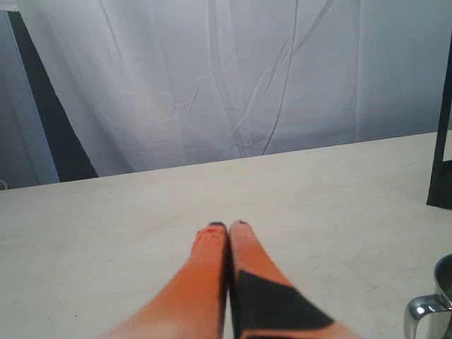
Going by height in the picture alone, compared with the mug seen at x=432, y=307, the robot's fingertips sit higher.
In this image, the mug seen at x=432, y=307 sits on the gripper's right.
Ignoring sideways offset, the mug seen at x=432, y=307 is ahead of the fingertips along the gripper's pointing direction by 4 inches.
